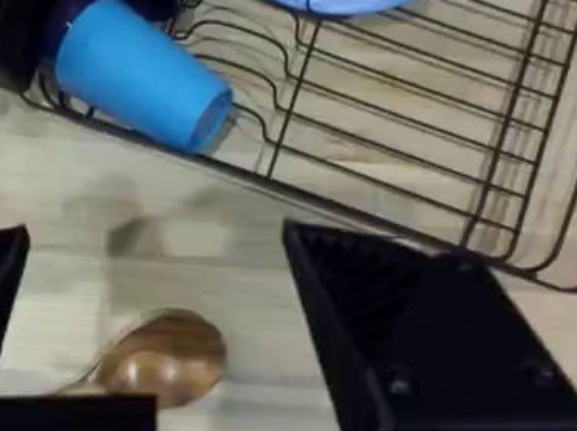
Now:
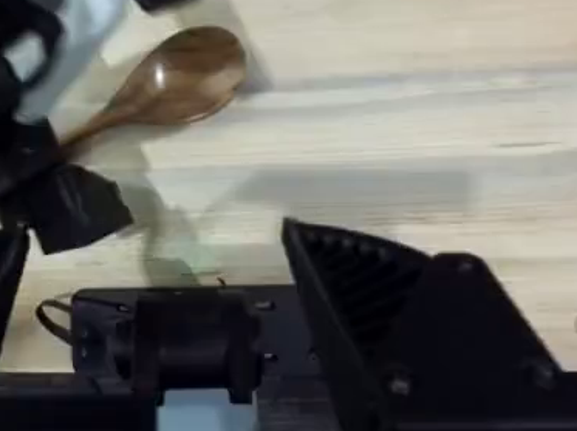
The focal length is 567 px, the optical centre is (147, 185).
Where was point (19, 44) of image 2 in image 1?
out of view
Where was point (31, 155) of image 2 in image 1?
out of view
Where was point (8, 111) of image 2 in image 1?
out of view
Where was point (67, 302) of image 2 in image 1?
out of view
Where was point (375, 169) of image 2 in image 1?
out of view
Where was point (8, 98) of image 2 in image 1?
out of view
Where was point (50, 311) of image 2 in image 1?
out of view
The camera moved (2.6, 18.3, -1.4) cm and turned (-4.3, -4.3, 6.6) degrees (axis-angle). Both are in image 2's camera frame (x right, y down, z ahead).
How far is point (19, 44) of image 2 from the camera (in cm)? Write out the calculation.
In image 1: out of view, so can't triangulate
Estimated depth ≈ 21.3 cm
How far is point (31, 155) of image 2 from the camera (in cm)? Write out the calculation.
In image 1: out of view, so can't triangulate
Estimated depth ≈ 29.9 cm
